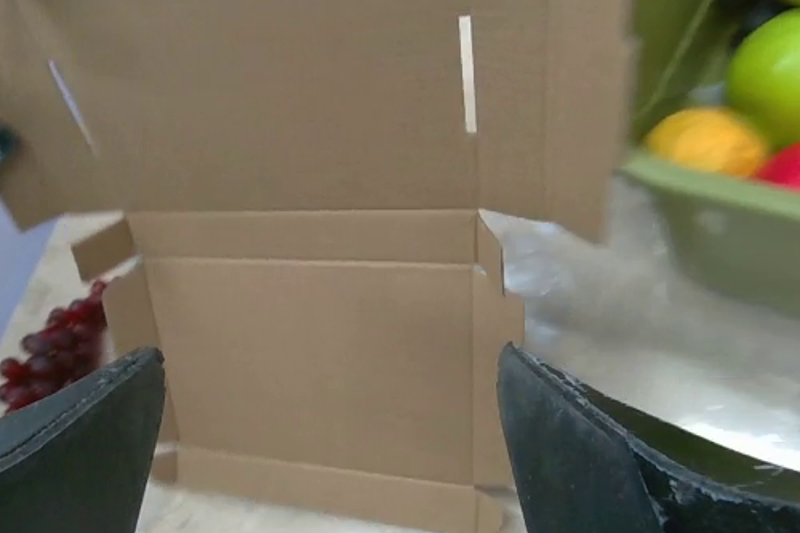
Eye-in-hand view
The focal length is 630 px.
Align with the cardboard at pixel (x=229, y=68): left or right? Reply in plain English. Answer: The side of the gripper that the cardboard at pixel (x=229, y=68) is on is the left.
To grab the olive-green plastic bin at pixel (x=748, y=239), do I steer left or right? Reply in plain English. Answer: To grasp the olive-green plastic bin at pixel (x=748, y=239), the jaws have to slide right.
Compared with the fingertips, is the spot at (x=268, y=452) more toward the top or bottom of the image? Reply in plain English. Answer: The spot at (x=268, y=452) is nearer the bottom of the image than the fingertips.
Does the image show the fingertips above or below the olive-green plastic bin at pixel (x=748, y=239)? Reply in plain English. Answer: In the image, the fingertips are below the olive-green plastic bin at pixel (x=748, y=239).
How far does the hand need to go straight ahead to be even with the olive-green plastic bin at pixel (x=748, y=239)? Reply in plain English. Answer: The fingertips would draw level with the olive-green plastic bin at pixel (x=748, y=239) after a forward move of 0.081m.
